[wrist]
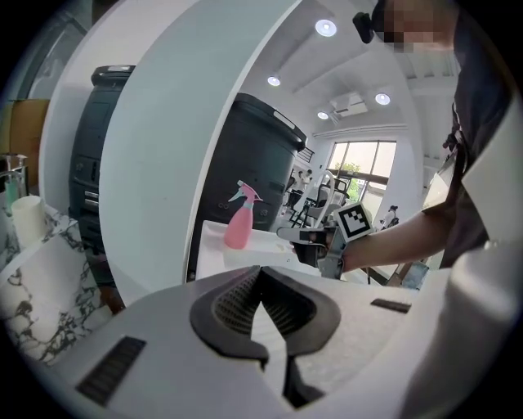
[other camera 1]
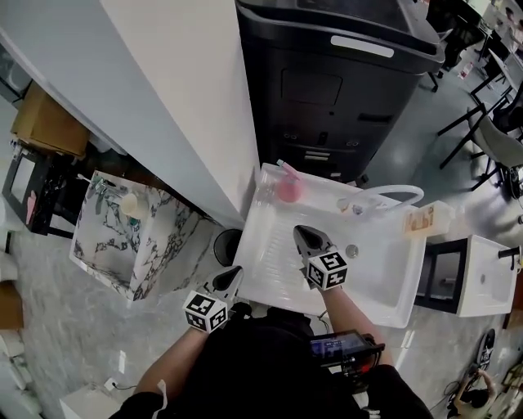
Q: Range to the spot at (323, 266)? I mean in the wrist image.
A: The distance between the lens and the spot at (323, 266) is 22.1 cm.
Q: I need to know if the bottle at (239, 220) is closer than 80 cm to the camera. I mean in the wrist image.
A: yes
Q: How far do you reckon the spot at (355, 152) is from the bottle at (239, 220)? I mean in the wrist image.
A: The spot at (355, 152) and the bottle at (239, 220) are 653.3 cm apart.
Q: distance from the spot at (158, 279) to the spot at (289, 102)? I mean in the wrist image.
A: Going straight from the spot at (158, 279) to the spot at (289, 102) covers 673.3 cm.
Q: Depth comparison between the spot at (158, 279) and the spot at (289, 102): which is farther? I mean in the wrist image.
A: Ranking the spot at (158, 279) and the spot at (289, 102) by depth, the farther comes out as the spot at (289, 102).
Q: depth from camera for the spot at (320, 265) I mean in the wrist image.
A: From the lens, the spot at (320, 265) is about 22.5 cm away.
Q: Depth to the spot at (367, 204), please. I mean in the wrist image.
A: By my estimate, the spot at (367, 204) is 401.1 cm from the camera.
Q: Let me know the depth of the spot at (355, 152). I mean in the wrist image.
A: The camera depth at the spot at (355, 152) is 449.9 cm.
